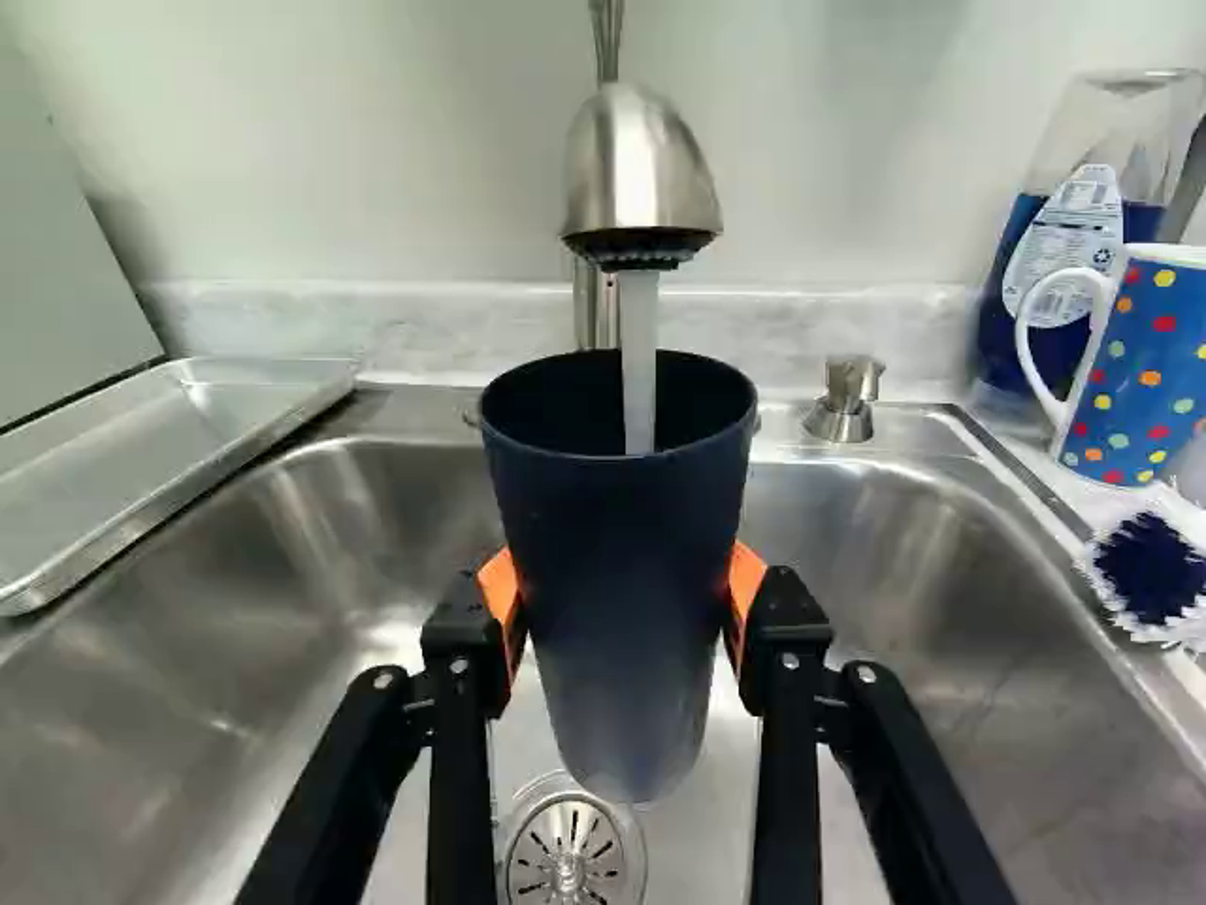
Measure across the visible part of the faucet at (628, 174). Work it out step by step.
Real size ≈ 4.3 cm
Endpoints: (568, 174), (709, 174)
Size in pixels = 709 - 568 = 141 px
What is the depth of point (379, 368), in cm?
48.5
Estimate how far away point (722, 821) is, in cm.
33.2
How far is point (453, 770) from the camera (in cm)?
9.8
